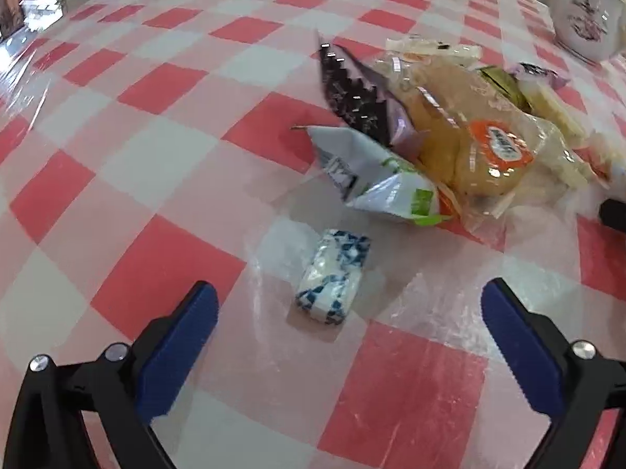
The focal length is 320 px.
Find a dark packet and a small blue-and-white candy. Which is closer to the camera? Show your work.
Dark packet: at (352, 95), depth ≈ 15.4 cm
Small blue-and-white candy: at (334, 276), depth ≈ 11.8 cm
Compare the depths: 11.8 < 15.4
Closer to the camera: small blue-and-white candy
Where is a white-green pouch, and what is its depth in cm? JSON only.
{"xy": [379, 179], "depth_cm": 12.5}
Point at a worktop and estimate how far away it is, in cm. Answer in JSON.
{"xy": [142, 95], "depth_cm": 19.4}
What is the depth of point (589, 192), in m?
0.197
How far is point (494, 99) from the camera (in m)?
0.155
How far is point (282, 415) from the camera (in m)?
0.094
